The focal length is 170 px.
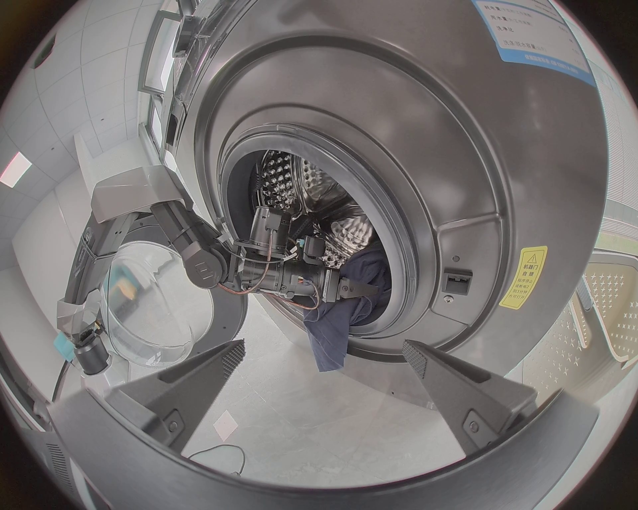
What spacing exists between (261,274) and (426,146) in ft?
0.71

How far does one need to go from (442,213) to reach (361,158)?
6.5cm

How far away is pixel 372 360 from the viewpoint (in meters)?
0.28

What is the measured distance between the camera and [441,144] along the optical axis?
0.235 ft

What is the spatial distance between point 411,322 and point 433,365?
4.80 inches

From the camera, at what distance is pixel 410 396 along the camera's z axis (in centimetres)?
30.4

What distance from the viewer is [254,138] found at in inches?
5.67

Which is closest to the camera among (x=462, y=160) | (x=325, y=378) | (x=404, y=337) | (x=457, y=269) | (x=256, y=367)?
(x=462, y=160)

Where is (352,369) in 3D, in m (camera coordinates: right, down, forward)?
(0.084, 0.299, 0.394)

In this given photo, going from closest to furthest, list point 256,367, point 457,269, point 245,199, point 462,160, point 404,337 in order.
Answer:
point 462,160, point 457,269, point 404,337, point 245,199, point 256,367

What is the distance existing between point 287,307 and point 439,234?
0.36 meters

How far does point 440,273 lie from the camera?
12.0 cm

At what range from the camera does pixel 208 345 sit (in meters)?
0.37

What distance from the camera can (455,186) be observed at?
8.0 cm

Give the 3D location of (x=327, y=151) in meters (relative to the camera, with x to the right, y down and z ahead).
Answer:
(0.005, -0.076, 0.115)

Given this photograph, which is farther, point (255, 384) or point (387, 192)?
point (255, 384)

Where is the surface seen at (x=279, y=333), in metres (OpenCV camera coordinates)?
(-0.182, 0.357, 0.726)

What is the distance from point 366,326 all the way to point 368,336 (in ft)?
0.08

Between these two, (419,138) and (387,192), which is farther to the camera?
(387,192)

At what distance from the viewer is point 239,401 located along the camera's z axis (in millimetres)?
480

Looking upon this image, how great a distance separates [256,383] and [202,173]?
2.279ft

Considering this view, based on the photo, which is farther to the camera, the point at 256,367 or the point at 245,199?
the point at 256,367

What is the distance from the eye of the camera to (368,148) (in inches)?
3.94
